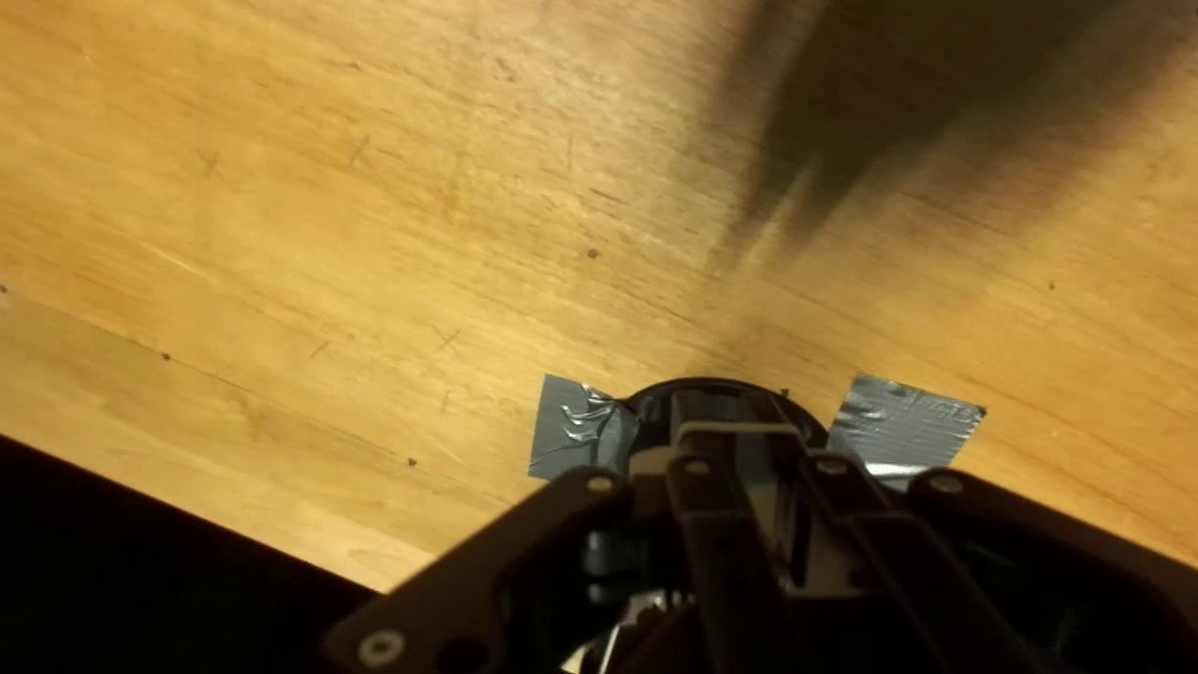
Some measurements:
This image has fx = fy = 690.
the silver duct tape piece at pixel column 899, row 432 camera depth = 27.1 cm
